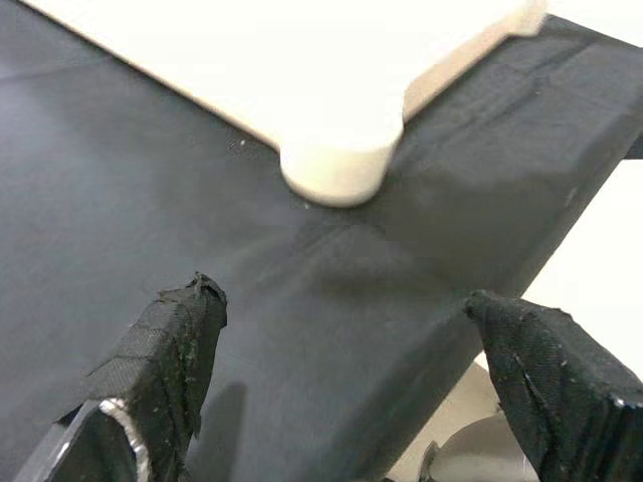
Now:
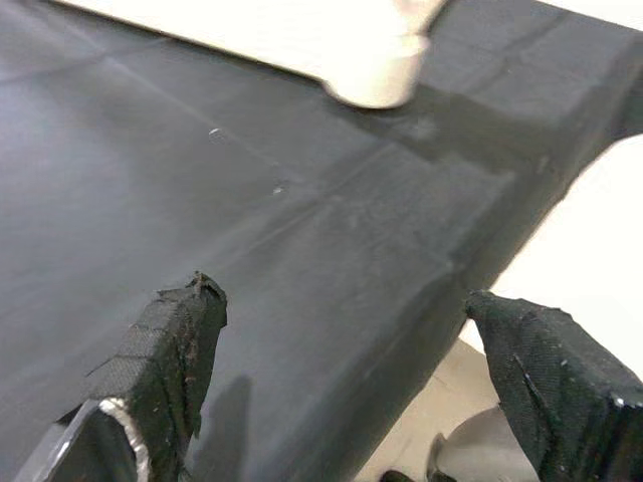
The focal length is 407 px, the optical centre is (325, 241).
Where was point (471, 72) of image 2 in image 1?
[501, 92]
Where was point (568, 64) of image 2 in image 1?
[597, 89]
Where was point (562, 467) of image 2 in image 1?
on the gripper
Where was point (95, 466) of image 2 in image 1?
on the gripper
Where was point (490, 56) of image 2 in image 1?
[520, 76]
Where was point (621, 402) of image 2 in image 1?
on the gripper
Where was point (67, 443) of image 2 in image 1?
on the gripper
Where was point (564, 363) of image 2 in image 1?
on the gripper
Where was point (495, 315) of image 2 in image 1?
on the gripper
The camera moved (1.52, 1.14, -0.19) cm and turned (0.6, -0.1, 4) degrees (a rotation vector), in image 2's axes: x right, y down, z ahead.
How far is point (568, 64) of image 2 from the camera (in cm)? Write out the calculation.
Match in image 1: (597, 89)
Lens distortion: small
Without the rotation = (597, 89) rotated by (-0.6, 0.1, -4) degrees = (586, 75)
Shift in x = 586 - 568 = 18 px
Pixels from centre = 586 - 325 = 261 px
Depth = (focal length * move right - pixels from centre * move ahead) / shift = (407 * 1.52 - 261 * (-0.19)) / 18 = (618.64 - (-49.59)) / 18 = 668.23 / 18 = 37.1 cm
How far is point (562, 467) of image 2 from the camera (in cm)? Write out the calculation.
Match in image 1: it moves with the camera, so can't triangulate
Depth by eye: about 7.2 cm
